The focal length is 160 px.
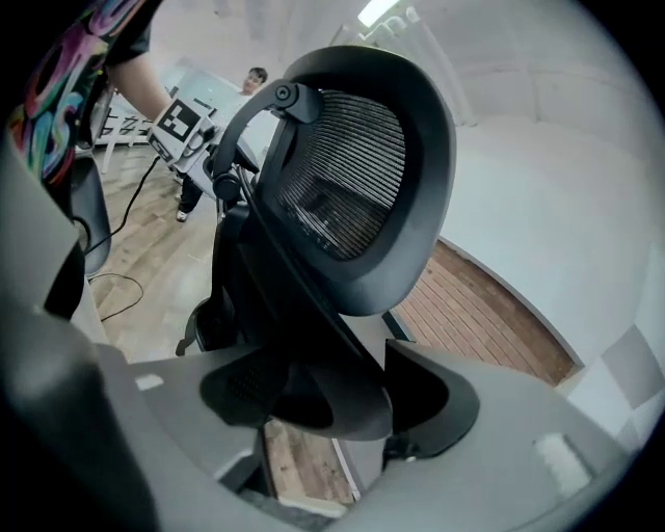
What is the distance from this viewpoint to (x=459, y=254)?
0.86 meters

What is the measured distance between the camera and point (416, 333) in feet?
2.83

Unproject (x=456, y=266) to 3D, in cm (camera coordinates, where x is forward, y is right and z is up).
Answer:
(84.9, 77.9, -1.8)

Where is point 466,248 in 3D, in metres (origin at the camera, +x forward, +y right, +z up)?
(0.813, 0.828, 0.093)

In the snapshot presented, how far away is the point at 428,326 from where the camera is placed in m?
0.83

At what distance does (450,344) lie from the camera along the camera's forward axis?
0.69m

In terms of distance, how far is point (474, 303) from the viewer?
2.268ft

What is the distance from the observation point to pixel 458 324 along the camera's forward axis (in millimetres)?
709

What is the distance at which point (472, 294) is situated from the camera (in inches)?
28.31

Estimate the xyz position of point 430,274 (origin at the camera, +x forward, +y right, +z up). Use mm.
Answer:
(966, 657, -76)

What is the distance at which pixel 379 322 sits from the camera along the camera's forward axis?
86.5cm

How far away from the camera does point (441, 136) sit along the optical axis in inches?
2.69
